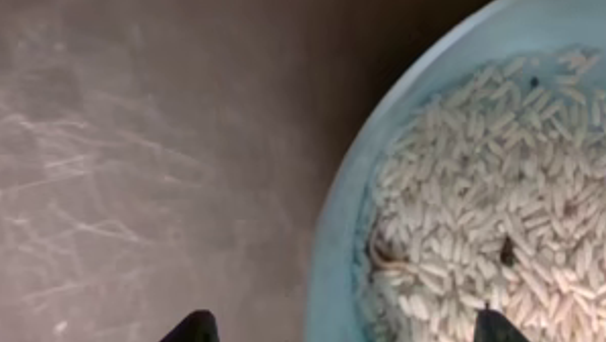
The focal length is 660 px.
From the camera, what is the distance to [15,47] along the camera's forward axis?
0.143m

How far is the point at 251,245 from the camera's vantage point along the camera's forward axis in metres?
0.151

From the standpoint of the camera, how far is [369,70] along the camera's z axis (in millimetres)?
144

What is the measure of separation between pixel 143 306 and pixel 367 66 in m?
0.074

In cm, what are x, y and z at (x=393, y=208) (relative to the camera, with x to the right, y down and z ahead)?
(1.9, 0.8, 13.9)

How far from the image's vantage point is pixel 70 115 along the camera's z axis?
0.146 metres

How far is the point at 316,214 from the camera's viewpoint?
0.492 ft

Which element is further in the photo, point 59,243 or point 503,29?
point 59,243

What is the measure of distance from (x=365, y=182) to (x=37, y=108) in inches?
2.87

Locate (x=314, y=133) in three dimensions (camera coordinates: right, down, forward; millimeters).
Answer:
(3, -8, 146)

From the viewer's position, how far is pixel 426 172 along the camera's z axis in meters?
0.139

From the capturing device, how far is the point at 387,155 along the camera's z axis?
0.137 m

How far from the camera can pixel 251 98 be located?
145 mm

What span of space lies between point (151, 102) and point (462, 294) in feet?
0.256

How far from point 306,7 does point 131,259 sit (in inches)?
2.70

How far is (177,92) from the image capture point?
5.70 inches

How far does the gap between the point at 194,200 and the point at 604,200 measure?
8.9 cm

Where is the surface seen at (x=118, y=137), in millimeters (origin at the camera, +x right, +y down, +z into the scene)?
(-40, -8, 147)

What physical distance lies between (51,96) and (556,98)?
0.108 m

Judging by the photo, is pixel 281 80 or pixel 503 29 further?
pixel 281 80
